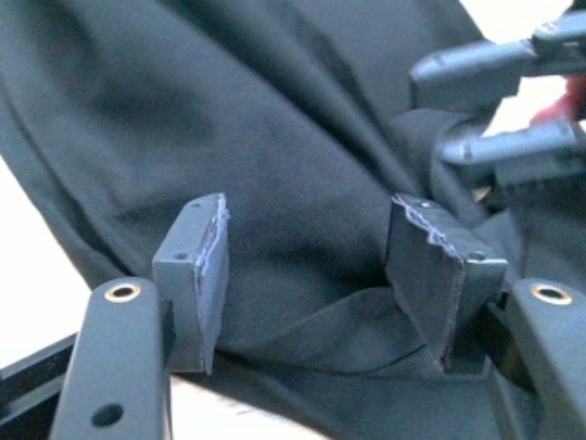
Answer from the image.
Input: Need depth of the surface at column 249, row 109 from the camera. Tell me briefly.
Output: Depth: 151 millimeters.
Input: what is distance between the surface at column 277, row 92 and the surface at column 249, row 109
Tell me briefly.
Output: Close to 18 millimeters.
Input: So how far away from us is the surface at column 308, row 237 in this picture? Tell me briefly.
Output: Somewhere near 142 millimeters.
